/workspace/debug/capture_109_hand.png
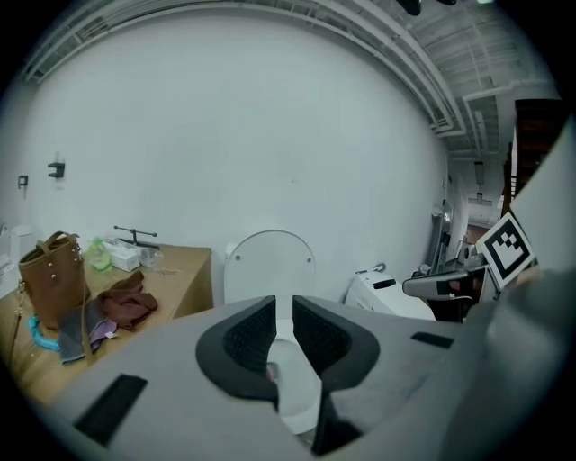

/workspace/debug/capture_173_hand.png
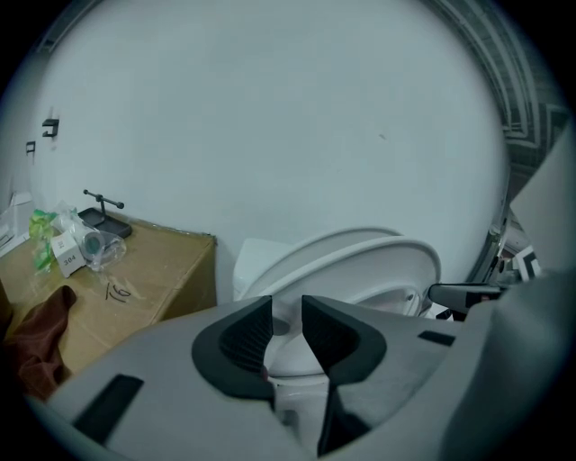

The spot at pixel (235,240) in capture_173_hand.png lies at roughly 14.2 inches from the camera.
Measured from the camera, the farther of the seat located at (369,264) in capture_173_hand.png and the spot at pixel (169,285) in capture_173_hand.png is the spot at pixel (169,285) in capture_173_hand.png.
